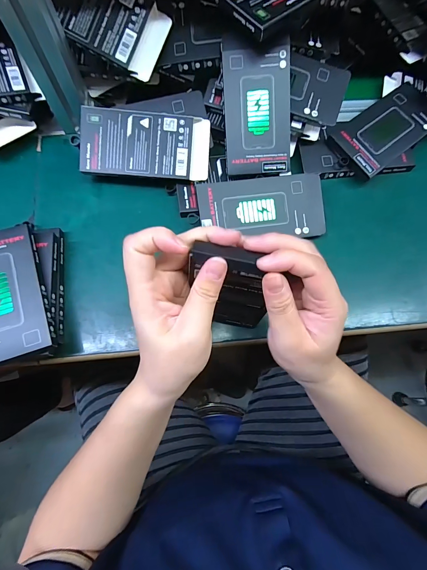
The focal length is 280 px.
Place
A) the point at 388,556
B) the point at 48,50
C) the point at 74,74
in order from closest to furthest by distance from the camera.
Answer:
the point at 388,556
the point at 48,50
the point at 74,74

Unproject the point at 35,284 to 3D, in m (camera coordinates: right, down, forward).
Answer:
(-0.177, 0.000, 0.284)

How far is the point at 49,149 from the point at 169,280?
30.5cm

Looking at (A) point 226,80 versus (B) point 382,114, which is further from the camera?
(B) point 382,114

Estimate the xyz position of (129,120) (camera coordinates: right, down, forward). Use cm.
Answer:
(-10.1, -19.6, 34.1)

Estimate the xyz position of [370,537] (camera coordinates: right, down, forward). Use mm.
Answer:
(113, 181, 205)

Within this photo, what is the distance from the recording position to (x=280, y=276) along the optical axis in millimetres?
198

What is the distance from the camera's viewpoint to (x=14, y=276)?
11.17 inches

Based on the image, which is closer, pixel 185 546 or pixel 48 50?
pixel 185 546

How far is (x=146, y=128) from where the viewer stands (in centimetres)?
34.3

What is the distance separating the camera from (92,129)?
0.340 metres

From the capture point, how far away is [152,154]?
344 mm

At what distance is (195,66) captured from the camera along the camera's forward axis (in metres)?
0.344

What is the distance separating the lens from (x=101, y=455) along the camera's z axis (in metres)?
0.245

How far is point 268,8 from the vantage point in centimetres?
29.0

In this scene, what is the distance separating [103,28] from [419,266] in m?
0.465

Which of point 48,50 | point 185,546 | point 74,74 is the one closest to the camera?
point 185,546

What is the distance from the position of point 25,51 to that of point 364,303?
453mm

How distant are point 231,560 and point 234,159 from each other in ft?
1.234

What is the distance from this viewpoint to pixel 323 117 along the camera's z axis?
1.136ft

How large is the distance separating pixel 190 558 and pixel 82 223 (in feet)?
1.125

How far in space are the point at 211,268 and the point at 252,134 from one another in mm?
226
